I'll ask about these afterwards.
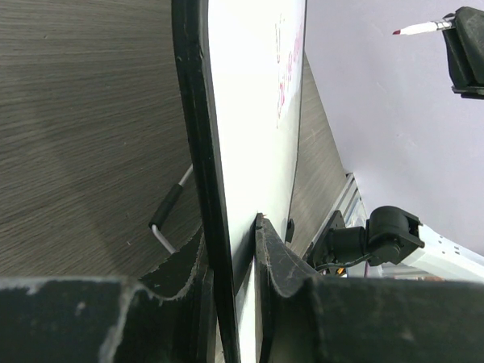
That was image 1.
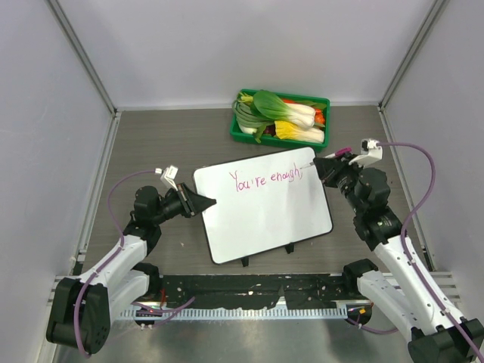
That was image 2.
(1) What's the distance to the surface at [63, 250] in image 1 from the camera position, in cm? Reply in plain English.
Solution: Along the camera's viewing axis, the surface at [63, 250] in image 1 is 20.8 cm out.
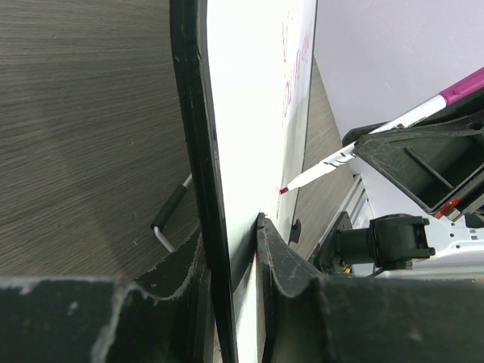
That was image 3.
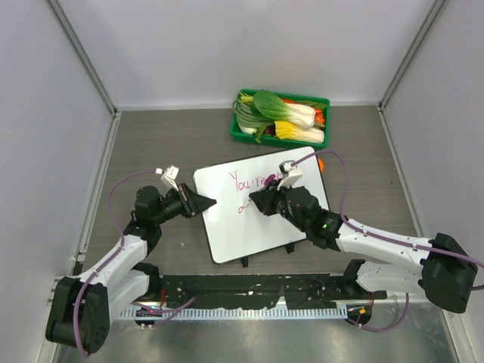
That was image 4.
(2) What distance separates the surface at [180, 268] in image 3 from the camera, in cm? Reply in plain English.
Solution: The estimated depth of the surface at [180, 268] in image 3 from the camera is 8.7 cm.
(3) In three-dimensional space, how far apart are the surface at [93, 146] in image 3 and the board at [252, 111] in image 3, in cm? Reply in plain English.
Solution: From the surface at [93, 146] in image 3 to the board at [252, 111] in image 3 it is 16.9 cm.
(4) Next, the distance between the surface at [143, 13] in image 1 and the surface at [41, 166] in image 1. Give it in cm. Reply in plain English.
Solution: The surface at [143, 13] in image 1 and the surface at [41, 166] in image 1 are 20.1 cm apart.
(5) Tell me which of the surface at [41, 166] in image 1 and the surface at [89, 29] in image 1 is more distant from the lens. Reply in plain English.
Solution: When the surface at [41, 166] in image 1 and the surface at [89, 29] in image 1 are compared by camera distance, the farther is the surface at [89, 29] in image 1.
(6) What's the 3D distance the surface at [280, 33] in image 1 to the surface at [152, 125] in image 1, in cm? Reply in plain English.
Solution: In the real scene, the surface at [280, 33] in image 1 and the surface at [152, 125] in image 1 are separated by 15.8 cm, point to point.
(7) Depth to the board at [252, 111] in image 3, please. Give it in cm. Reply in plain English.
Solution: The board at [252, 111] in image 3 has a depth from the camera of 12.0 cm.
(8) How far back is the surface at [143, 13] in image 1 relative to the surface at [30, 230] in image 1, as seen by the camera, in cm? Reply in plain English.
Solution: From the viewpoint, the surface at [143, 13] in image 1 is farther than the surface at [30, 230] in image 1 by approximately 12.8 cm.
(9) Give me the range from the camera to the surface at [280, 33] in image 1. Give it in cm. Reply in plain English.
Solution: The range from the camera to the surface at [280, 33] in image 1 is 18.9 cm.
